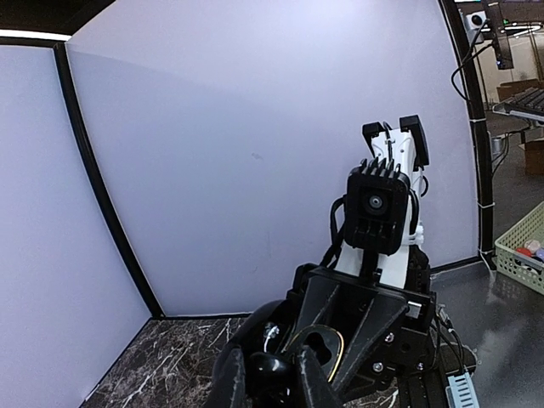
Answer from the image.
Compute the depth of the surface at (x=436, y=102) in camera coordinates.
53.0cm
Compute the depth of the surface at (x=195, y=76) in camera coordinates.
63.5cm
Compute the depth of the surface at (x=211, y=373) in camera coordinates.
56.6cm
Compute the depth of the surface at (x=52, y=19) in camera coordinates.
187.3cm
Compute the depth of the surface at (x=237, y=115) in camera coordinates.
64.5cm
